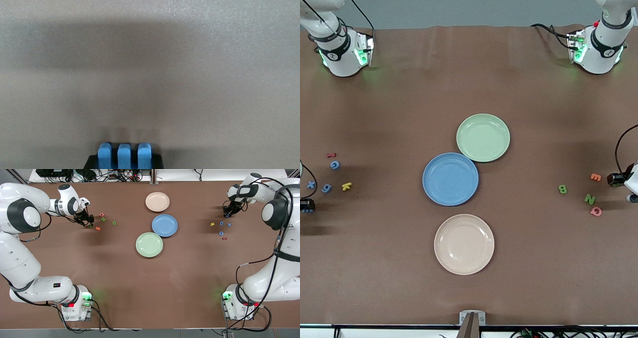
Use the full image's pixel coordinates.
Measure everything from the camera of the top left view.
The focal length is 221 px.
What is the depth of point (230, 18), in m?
0.128
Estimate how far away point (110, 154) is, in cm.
14.5
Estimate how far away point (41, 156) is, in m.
0.160
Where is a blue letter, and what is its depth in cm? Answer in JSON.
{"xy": [125, 161], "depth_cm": 14.7}
